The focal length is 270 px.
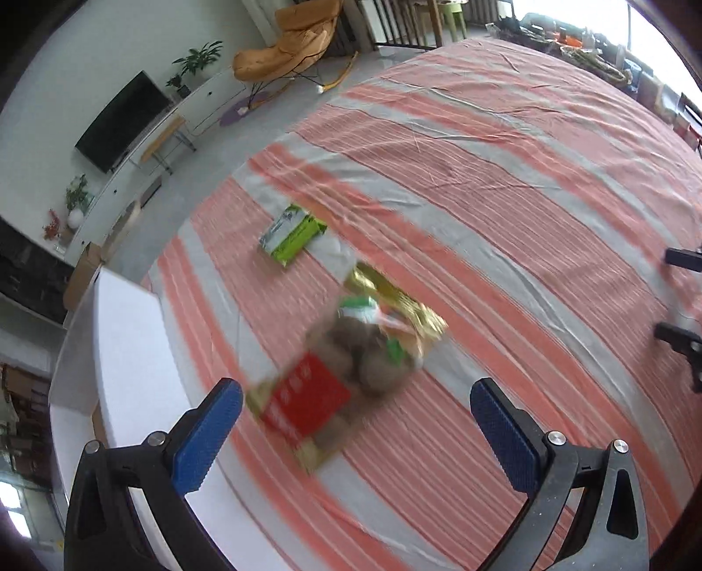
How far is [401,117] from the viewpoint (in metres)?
0.276

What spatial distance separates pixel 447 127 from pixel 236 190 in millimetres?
272

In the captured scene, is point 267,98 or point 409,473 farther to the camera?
point 267,98

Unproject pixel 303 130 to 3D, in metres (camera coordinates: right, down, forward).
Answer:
(-0.071, -0.237, 0.317)

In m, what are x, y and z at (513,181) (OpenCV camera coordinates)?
(0.148, -0.113, 0.203)

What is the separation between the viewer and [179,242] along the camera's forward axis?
31.4 centimetres

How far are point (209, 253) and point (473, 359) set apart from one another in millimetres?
292

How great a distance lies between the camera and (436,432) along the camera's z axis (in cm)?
15.7

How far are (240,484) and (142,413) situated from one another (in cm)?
10.2

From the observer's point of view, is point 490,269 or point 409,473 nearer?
point 409,473

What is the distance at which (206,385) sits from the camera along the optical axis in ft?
0.727

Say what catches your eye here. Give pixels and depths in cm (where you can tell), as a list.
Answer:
- gold-and-brown snack bag [351,356]
- white foam box [127,334]: 19.9 cm
- green flat snack packet [293,236]: 23.9 cm

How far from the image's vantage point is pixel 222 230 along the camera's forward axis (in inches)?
11.33

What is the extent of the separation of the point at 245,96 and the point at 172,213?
1.240 meters

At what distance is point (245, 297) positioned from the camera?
0.792ft

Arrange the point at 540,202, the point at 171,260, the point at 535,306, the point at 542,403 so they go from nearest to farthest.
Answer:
the point at 542,403
the point at 535,306
the point at 540,202
the point at 171,260

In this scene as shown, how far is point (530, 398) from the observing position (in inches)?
5.71

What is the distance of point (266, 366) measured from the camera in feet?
0.689
